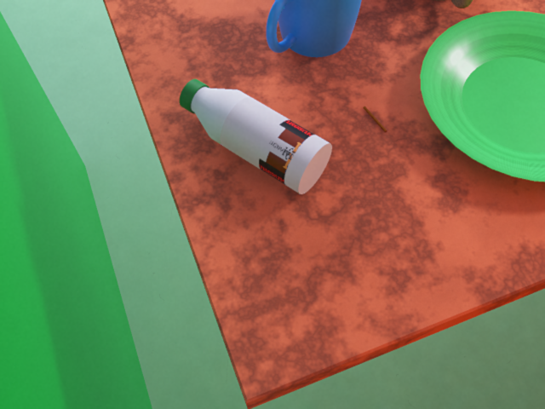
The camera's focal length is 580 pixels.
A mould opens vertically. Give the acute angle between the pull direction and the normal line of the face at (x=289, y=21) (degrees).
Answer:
85°
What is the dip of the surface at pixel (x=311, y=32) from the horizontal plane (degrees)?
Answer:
84°
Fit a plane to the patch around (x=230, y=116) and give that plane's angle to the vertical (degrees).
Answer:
64°
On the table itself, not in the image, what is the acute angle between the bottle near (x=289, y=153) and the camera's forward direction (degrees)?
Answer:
51°
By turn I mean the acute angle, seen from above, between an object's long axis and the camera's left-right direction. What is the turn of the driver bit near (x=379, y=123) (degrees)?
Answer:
58°
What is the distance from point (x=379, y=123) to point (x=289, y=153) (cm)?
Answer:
11.8 cm
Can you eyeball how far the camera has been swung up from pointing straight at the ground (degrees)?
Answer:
29°
